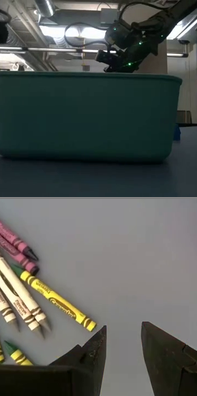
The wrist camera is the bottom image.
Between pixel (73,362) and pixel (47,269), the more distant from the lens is pixel (47,269).
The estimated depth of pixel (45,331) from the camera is 0.16 m.
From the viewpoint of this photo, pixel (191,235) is 0.15 m away.
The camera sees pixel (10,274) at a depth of 0.16 m.
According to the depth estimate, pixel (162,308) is 0.16 m from the camera.
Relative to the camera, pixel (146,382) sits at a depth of 0.16 m.
